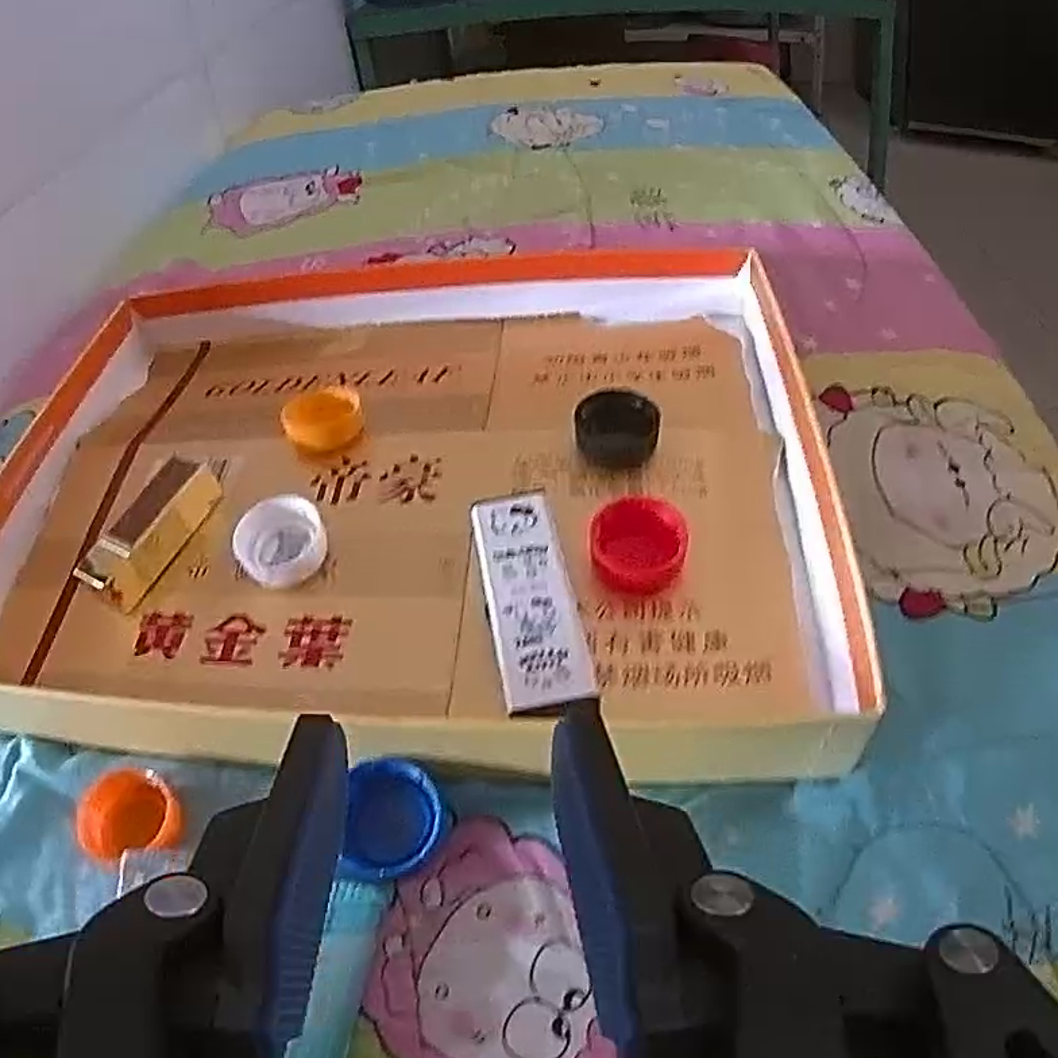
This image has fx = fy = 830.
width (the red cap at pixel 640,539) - 31 mm.
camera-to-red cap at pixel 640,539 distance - 255 mm.
